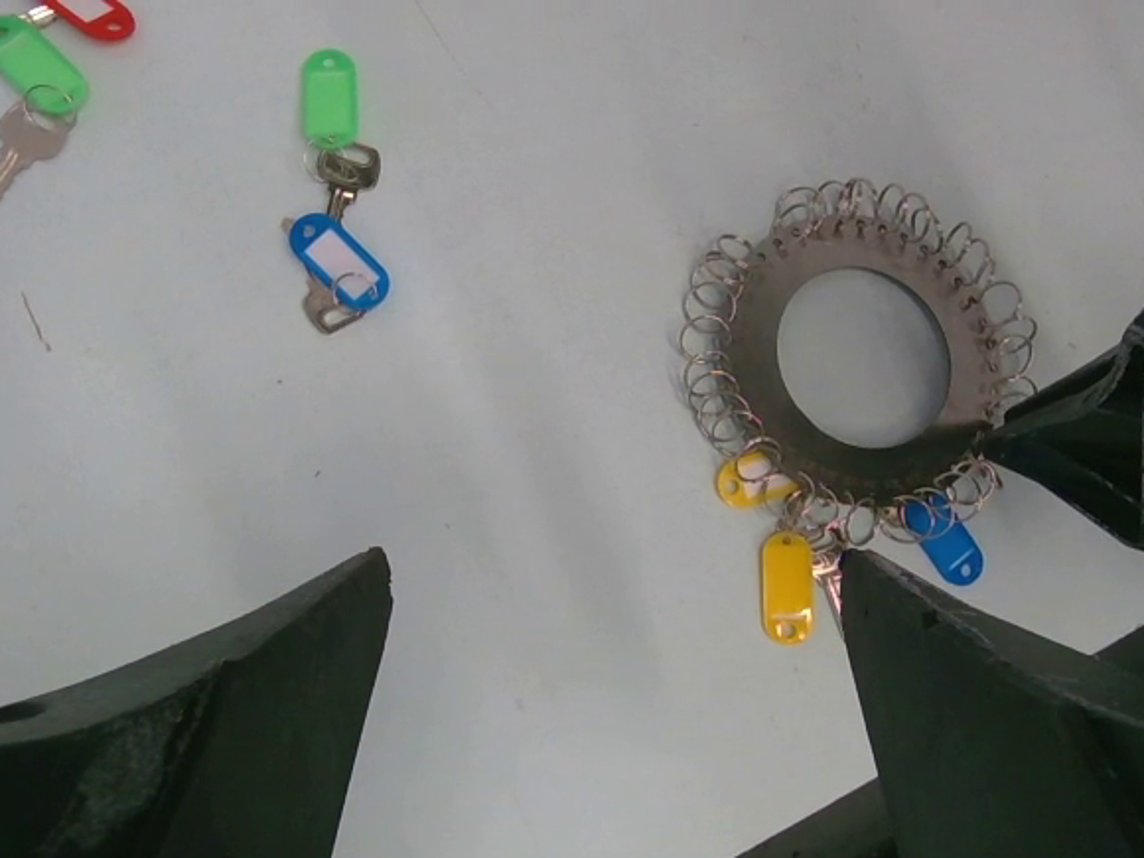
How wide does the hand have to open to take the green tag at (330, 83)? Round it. ~2 centimeters
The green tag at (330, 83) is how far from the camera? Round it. ~33 centimeters
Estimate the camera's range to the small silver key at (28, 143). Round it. ~31 centimeters
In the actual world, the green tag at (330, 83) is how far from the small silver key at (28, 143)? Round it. ~12 centimeters
